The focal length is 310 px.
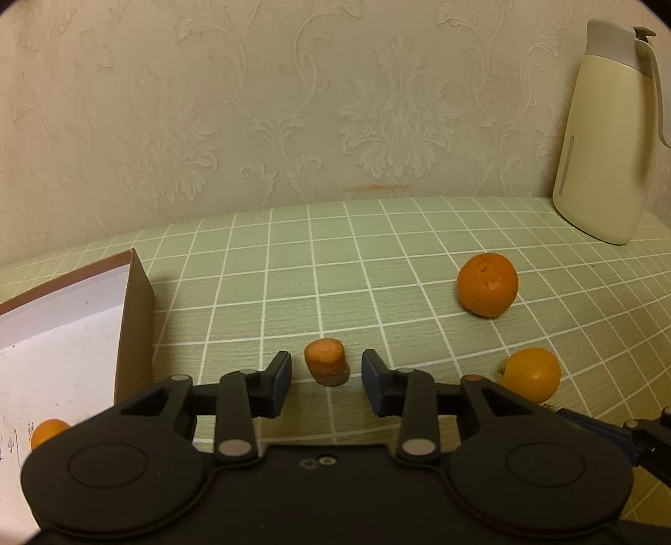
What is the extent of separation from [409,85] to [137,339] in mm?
336

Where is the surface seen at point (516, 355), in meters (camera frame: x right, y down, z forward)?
(0.099, 0.038, 0.140)

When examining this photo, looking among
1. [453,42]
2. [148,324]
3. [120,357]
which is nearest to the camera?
[120,357]

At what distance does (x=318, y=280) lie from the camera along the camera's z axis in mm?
232

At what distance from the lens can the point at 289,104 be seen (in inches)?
11.02

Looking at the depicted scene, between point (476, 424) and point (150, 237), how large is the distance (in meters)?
0.34

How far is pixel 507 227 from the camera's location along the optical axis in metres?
0.28

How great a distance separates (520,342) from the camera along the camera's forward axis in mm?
175

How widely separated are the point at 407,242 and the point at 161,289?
0.706ft

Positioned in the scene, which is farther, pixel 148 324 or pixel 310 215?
pixel 310 215

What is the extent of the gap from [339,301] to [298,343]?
0.147 ft

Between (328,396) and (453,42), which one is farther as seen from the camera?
(453,42)

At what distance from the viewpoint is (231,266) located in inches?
9.92

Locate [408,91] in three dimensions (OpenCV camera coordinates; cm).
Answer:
(8.4, -20.5, 27.9)

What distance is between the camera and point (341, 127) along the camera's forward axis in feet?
0.99

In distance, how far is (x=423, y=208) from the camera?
1.017 feet

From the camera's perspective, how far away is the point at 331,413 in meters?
0.15
